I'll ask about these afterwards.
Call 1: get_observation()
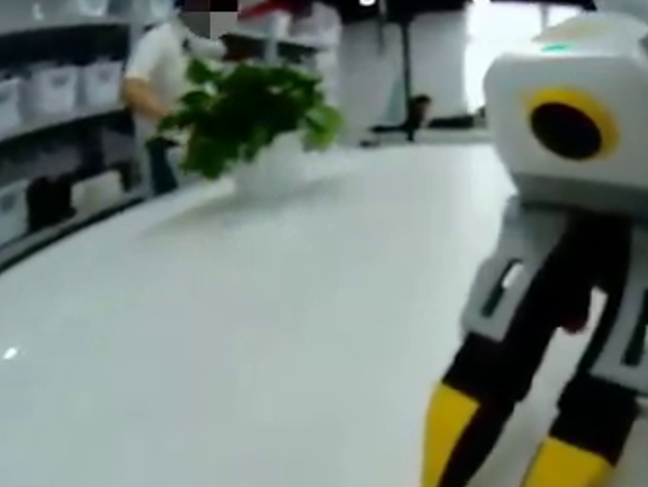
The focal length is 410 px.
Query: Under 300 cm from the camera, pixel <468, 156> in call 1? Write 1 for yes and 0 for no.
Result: 1
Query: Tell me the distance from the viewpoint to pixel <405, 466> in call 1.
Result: 15.7 cm
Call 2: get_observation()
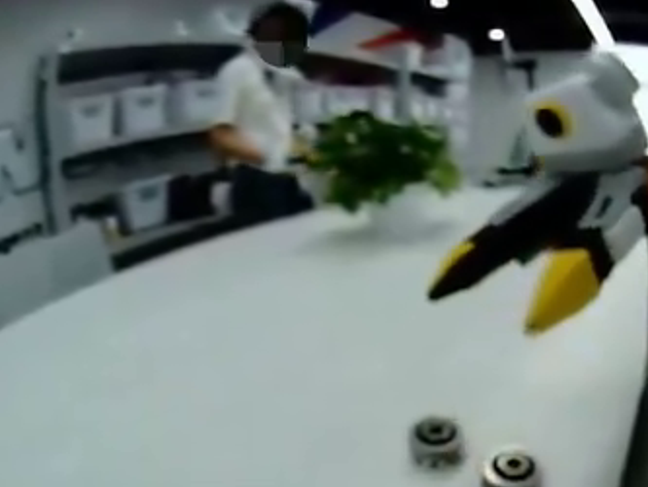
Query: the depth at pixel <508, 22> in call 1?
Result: 418.4 cm
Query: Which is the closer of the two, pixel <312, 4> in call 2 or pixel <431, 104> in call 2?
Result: Pixel <312, 4> in call 2
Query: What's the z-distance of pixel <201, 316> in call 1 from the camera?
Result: 34.2 cm
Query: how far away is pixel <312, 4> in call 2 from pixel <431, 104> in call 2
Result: 173.7 cm
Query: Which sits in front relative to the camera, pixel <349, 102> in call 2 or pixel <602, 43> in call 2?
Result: Pixel <349, 102> in call 2
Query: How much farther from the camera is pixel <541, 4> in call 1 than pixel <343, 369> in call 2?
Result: 351.5 cm
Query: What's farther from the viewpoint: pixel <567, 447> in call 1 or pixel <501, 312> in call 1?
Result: Pixel <501, 312> in call 1
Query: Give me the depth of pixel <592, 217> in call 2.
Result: 20.2 cm
